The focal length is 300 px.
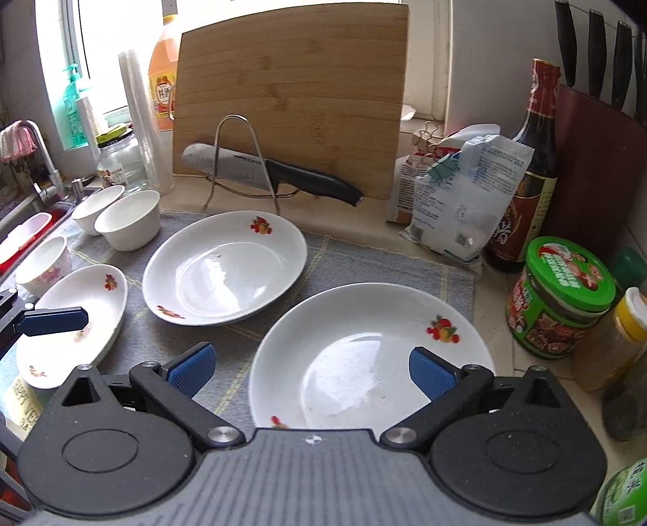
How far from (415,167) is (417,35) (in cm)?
23.6

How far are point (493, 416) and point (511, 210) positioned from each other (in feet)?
0.910

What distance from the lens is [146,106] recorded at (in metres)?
0.397

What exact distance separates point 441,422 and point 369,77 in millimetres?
341

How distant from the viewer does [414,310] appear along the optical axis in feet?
0.814

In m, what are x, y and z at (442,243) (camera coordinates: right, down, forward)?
(0.143, -0.038, 0.311)

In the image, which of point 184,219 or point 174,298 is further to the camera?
point 184,219

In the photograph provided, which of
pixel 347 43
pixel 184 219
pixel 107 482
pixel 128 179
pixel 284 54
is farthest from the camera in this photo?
pixel 128 179

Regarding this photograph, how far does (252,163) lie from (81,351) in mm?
309

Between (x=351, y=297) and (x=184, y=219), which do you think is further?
(x=184, y=219)

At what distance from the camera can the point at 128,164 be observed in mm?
492

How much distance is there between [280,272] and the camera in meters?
0.311

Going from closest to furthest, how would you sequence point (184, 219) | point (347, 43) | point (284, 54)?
point (347, 43) → point (284, 54) → point (184, 219)

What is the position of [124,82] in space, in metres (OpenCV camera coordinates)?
(-0.324, -0.333, 0.356)

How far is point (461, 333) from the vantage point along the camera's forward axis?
0.712 ft

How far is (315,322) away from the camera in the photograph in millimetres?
252

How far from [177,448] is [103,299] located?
1.126ft

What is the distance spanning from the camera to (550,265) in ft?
0.659

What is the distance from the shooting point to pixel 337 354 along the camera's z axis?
0.245 m

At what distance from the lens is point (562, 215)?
9.17 inches

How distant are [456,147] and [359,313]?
0.230 m

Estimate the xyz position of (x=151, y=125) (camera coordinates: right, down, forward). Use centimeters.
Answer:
(-28.4, -26.6, 42.2)
